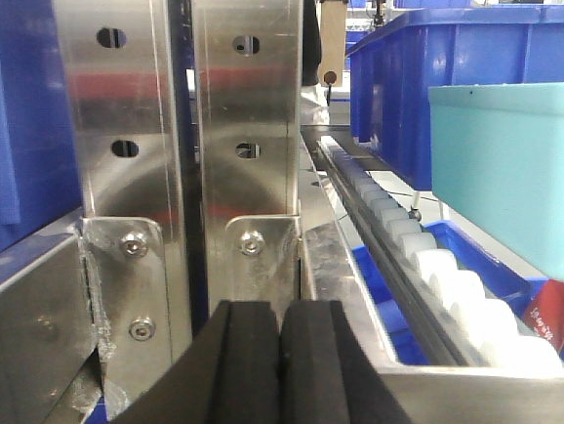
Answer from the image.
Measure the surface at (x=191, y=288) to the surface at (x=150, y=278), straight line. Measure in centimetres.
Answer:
2.7
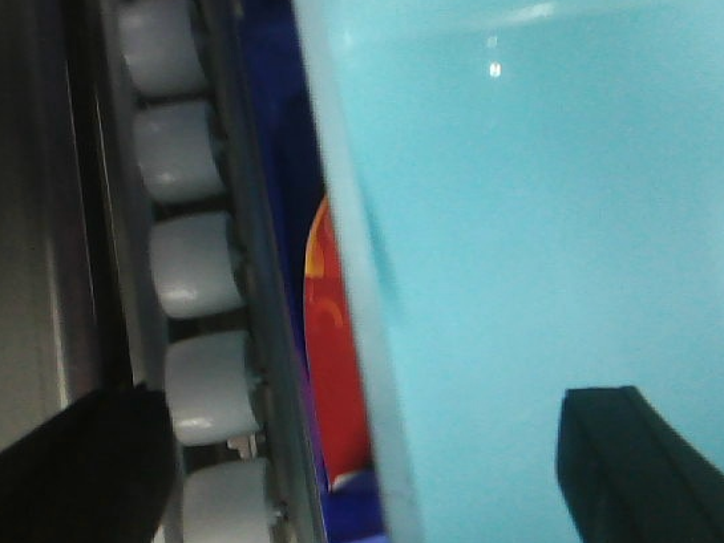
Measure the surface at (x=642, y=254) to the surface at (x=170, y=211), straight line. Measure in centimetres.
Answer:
16.1
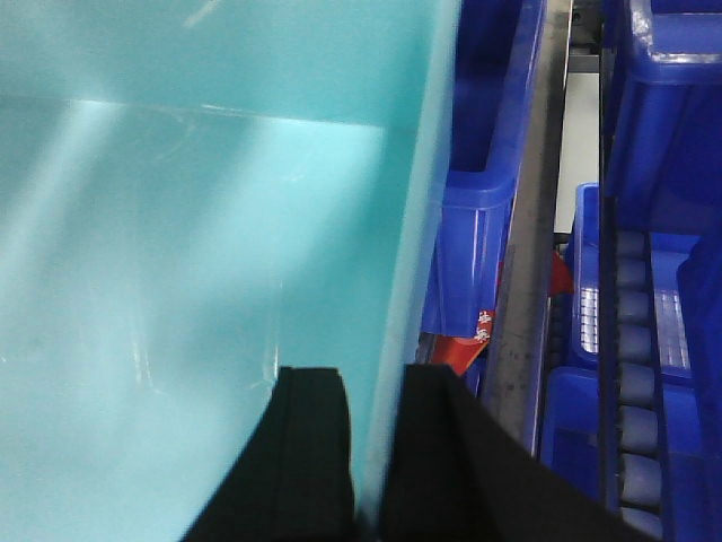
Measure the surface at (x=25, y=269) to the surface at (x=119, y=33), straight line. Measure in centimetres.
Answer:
10.2
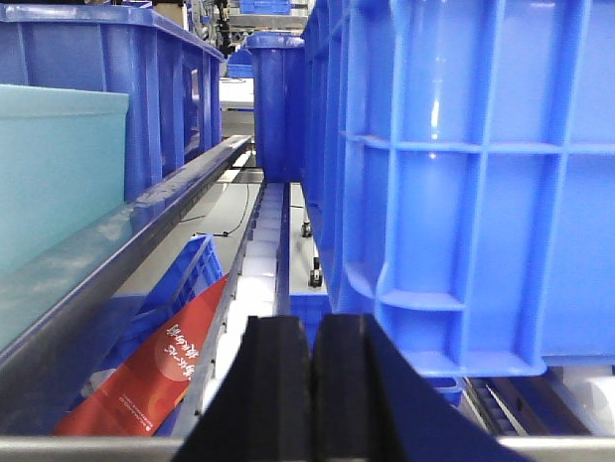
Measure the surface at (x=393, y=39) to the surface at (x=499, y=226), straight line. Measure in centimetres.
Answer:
8.0
